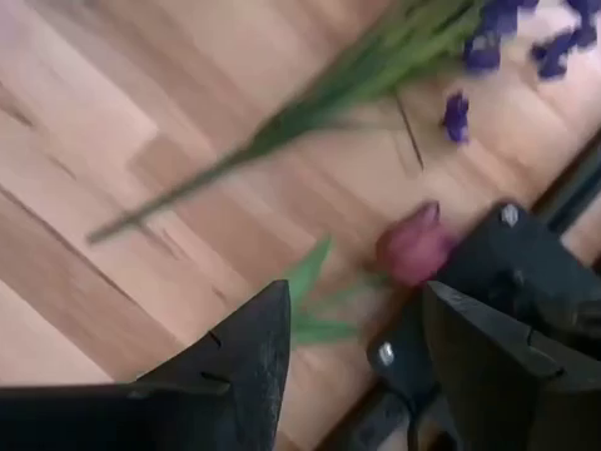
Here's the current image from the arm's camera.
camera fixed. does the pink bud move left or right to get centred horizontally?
left

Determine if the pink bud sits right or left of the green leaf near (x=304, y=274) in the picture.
right

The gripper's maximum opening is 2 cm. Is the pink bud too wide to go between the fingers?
yes

